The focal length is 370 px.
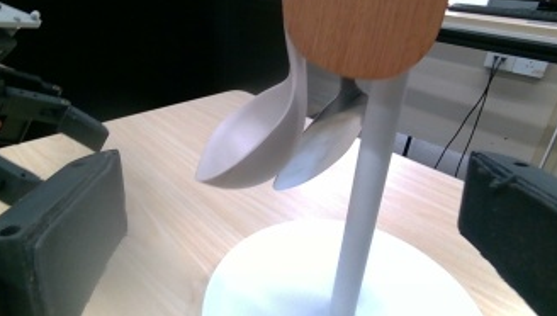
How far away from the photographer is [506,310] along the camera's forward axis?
0.30 meters

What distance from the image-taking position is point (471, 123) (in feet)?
4.46

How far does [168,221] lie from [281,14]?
3.767ft

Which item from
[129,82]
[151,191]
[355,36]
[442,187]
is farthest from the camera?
[129,82]

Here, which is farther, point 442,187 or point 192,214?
point 442,187

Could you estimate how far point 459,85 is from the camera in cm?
134.3

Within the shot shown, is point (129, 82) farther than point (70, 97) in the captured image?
Yes

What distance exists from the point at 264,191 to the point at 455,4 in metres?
1.47

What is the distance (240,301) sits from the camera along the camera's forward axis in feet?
0.91

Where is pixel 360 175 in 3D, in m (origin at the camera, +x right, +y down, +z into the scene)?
(0.047, 0.010, 0.216)

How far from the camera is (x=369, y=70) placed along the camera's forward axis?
0.15 meters

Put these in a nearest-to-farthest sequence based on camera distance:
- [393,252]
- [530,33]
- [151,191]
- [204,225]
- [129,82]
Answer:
[393,252] → [204,225] → [151,191] → [530,33] → [129,82]

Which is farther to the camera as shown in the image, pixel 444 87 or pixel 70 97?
pixel 444 87

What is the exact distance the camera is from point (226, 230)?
0.36 meters

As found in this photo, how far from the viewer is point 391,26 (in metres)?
0.14

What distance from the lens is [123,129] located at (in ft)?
1.76

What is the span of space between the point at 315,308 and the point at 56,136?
0.43 m

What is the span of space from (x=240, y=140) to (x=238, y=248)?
0.421 feet

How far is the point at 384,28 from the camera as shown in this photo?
0.14 metres

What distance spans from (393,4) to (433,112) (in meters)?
1.42

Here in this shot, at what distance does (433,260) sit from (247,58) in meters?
1.30

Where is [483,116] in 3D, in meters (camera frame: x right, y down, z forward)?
(0.717, -0.148, 1.326)

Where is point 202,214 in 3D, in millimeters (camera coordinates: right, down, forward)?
(-78, 58, 378)
